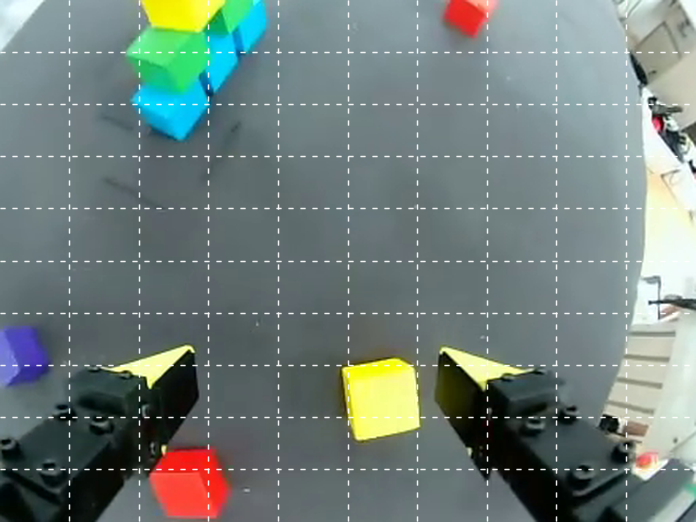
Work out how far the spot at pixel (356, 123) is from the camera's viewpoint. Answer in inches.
7.3

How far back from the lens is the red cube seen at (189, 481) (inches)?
4.8

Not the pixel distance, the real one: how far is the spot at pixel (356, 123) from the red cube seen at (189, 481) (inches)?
8.5

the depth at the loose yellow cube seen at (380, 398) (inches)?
5.5

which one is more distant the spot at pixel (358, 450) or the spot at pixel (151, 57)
spot at pixel (358, 450)

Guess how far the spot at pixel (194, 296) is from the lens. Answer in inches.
6.4

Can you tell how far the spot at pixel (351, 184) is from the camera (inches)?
7.1

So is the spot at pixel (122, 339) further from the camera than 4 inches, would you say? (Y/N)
Y.

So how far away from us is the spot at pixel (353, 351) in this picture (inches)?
6.7

